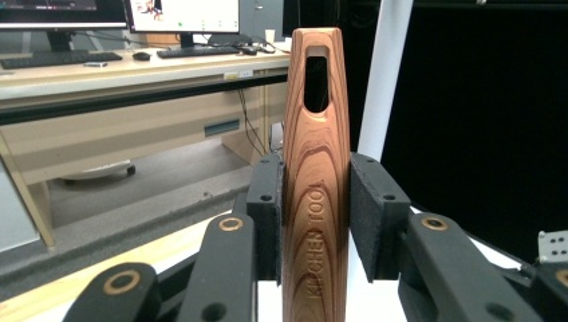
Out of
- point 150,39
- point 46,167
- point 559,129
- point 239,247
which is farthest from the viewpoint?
point 150,39

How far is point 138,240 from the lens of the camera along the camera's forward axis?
1369 mm

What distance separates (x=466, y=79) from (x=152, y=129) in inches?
53.18

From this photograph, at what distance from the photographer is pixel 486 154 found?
104.7cm

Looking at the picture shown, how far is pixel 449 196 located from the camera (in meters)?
1.200

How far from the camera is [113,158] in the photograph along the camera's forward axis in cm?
134.4

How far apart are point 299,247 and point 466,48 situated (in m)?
1.190

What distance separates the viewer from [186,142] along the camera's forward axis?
1.538 meters

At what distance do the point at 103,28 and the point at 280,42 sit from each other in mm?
1093

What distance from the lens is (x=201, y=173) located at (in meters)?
1.912

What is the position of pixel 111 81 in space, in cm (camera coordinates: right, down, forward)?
(-69.4, -32.2, 117.1)

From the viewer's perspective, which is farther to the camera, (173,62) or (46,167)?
(173,62)

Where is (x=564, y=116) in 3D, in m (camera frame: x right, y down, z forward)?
(0.847, -0.133, 0.866)

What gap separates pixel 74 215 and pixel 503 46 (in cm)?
199.9

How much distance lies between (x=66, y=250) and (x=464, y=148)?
1.742 meters

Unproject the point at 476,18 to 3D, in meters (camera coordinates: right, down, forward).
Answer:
(0.648, -0.476, 0.962)

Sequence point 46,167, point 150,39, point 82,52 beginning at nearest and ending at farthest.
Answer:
1. point 46,167
2. point 82,52
3. point 150,39

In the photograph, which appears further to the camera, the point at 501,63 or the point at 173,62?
the point at 173,62

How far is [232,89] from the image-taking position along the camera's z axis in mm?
1198

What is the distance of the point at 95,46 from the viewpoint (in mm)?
1667

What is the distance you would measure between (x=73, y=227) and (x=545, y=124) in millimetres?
1992

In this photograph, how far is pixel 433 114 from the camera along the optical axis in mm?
1164

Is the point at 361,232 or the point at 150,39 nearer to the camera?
the point at 361,232
